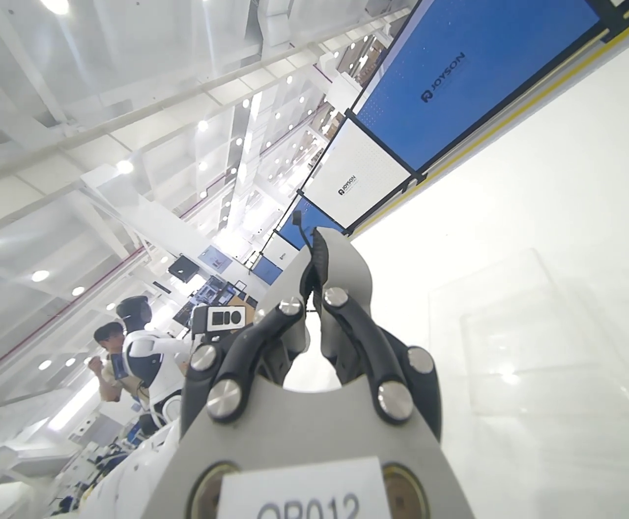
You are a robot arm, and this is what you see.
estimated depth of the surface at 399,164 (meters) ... 2.263
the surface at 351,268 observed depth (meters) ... 0.108
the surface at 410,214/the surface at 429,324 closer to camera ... surface at 429,324
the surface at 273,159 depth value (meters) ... 7.533
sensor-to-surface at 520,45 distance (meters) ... 1.451
